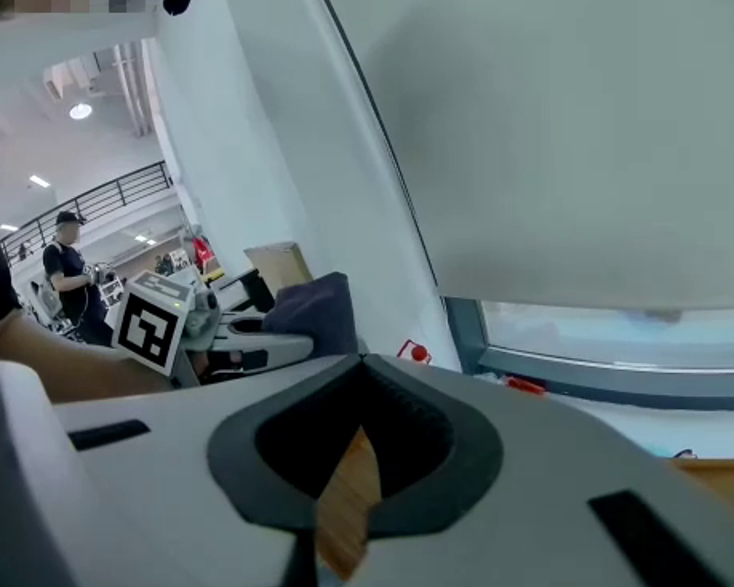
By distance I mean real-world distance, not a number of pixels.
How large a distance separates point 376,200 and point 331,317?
291 millimetres

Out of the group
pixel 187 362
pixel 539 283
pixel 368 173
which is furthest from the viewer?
pixel 368 173

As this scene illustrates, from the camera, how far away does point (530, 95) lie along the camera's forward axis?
0.710ft

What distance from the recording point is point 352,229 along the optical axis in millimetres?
436

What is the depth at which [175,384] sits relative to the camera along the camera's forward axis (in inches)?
7.46

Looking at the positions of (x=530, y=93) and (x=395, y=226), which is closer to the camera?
(x=530, y=93)

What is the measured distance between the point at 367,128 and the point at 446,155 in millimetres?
186

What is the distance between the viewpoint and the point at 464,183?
370 millimetres

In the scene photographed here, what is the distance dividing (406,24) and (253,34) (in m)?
0.282

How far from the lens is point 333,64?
35.4 cm

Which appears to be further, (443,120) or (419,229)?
(419,229)

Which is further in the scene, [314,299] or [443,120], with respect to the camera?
[443,120]

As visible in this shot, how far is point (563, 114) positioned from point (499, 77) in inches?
4.12

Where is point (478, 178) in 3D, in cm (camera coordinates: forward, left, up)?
(34.6, -18.9, 18.4)

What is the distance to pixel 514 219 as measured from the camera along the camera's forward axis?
345 mm

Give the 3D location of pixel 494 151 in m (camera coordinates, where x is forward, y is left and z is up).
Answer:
(0.301, -0.201, 0.210)

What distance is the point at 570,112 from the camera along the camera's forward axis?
0.646 ft

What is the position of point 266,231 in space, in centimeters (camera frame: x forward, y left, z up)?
(58.7, 26.5, 15.5)

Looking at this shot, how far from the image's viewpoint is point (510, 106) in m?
0.244

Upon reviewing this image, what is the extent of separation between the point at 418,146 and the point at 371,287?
28.8cm

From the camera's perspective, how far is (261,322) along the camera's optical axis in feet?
0.913

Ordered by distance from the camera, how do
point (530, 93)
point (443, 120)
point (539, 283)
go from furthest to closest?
1. point (539, 283)
2. point (443, 120)
3. point (530, 93)

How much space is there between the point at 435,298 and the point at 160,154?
747.7cm
